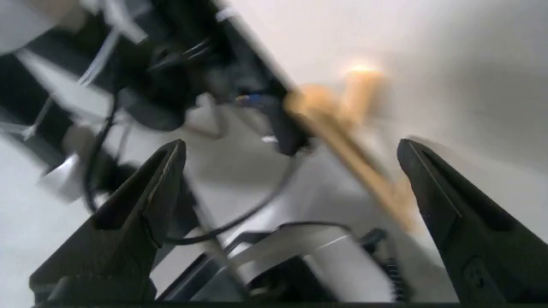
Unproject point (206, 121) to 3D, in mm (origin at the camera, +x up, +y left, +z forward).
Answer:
(87, 180, 746)

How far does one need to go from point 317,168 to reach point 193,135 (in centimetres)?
42.7

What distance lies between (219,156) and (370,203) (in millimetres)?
460

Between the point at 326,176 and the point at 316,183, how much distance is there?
4.4 cm

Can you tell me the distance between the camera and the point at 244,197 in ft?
3.262

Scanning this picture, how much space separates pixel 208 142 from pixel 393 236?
1.834ft

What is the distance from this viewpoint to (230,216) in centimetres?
103.5

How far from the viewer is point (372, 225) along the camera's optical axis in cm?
77.3

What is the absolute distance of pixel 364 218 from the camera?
79.0 cm

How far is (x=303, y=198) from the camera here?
95.5 centimetres

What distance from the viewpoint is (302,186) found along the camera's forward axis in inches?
38.28

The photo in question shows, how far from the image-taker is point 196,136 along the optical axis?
2.511ft

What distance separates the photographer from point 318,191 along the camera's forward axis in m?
0.924

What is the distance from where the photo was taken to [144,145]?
764mm

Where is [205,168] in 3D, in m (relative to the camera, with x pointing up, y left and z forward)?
(-0.045, 0.208, 0.851)

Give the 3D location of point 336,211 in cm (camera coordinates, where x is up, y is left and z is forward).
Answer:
(-17.7, -19.3, 85.8)
